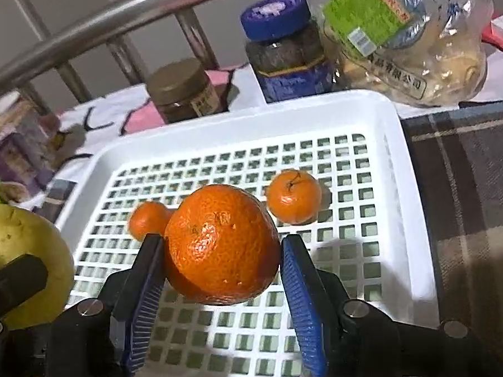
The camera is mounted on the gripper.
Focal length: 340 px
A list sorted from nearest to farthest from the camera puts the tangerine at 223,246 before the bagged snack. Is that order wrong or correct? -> correct
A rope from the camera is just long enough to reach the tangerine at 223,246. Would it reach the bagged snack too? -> no
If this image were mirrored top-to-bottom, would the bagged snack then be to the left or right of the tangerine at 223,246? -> right
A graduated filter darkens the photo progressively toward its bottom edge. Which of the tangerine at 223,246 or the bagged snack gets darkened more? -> the tangerine
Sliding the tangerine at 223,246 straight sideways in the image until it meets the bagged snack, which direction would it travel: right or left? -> right
